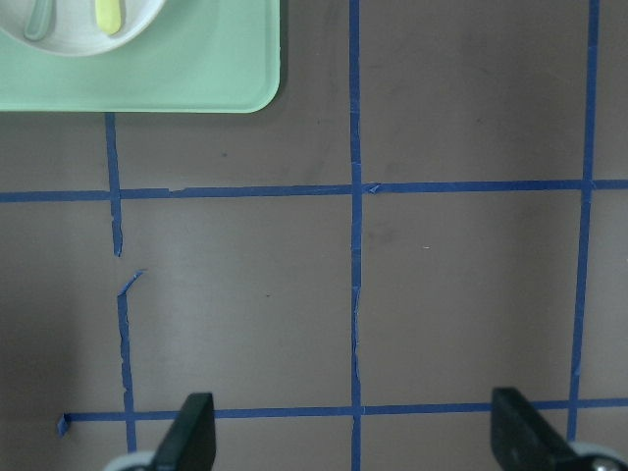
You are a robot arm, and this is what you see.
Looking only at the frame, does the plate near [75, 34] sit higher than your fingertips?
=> yes
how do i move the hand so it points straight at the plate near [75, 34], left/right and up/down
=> left 9.7 inches / up 8.8 inches
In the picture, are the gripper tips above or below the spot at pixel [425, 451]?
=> above
